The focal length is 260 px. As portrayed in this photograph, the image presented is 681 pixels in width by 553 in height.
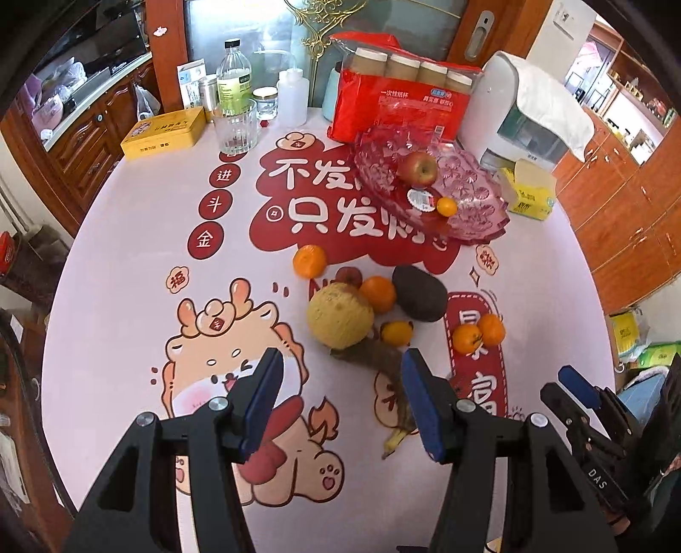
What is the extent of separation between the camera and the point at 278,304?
305 millimetres

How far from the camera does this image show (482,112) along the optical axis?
1.318 ft

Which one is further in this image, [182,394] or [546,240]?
[546,240]

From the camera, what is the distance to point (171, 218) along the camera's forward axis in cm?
33.4

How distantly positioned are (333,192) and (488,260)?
0.917 ft

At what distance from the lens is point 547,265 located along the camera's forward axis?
1.363 ft

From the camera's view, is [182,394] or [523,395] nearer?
[182,394]

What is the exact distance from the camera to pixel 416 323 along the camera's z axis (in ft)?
1.05

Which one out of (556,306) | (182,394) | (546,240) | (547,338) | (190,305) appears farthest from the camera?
(546,240)

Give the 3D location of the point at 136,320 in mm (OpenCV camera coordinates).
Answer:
(-263, 41, 265)

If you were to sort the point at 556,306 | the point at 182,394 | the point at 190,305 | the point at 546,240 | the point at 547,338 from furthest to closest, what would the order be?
the point at 546,240 → the point at 556,306 → the point at 547,338 → the point at 190,305 → the point at 182,394

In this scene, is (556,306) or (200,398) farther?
(556,306)

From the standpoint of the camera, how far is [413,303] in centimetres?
28.6

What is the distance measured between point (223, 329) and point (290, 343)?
0.08 metres

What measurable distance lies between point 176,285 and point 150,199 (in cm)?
19.4

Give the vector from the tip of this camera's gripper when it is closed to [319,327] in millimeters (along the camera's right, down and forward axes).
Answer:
(-18, 2, 116)

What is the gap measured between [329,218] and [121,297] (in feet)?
1.07

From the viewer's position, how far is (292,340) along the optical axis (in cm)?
28.9

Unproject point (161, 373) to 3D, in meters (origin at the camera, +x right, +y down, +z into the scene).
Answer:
(-0.210, 0.100, 0.246)

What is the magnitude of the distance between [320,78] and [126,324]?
624 millimetres

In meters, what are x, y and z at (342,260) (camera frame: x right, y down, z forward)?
(0.005, -0.037, 0.343)

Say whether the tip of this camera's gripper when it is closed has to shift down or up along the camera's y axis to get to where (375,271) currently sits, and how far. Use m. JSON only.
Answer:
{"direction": "up", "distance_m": 0.058}

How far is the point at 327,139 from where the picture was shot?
0.46 m

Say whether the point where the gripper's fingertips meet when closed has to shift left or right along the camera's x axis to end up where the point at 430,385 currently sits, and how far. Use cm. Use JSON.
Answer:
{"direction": "right", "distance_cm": 3.3}

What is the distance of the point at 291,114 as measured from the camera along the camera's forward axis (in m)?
0.44

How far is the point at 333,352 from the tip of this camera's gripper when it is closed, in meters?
0.15

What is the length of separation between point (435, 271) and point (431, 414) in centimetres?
31.2
